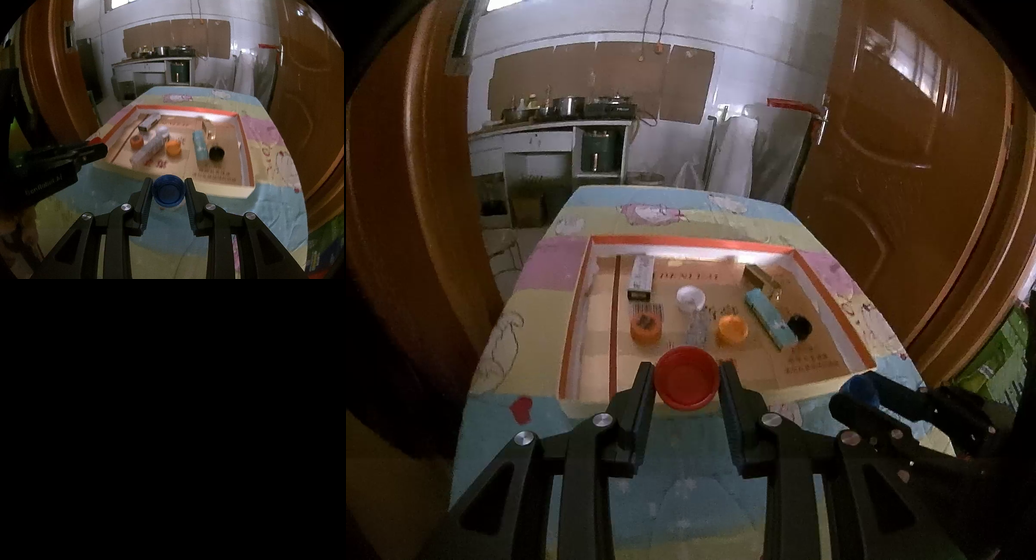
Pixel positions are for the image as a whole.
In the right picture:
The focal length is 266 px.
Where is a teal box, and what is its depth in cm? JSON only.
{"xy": [771, 316], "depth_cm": 28.4}
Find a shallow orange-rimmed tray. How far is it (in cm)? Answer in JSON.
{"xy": [691, 243], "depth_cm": 35.4}
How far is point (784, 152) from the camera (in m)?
1.292
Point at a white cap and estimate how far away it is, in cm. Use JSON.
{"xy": [691, 297], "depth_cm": 28.3}
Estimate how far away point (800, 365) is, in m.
0.255
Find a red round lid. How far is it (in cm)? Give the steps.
Location: (686, 383)
Edges: (686, 345), (686, 411)
Apparent span = 411 − 345 = 66 px
Real span ≈ 3.1 cm
Distance = focal length × real span ÷ apparent span = 266 × 3.1 ÷ 66 = 12.5 cm
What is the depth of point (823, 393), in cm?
22.5
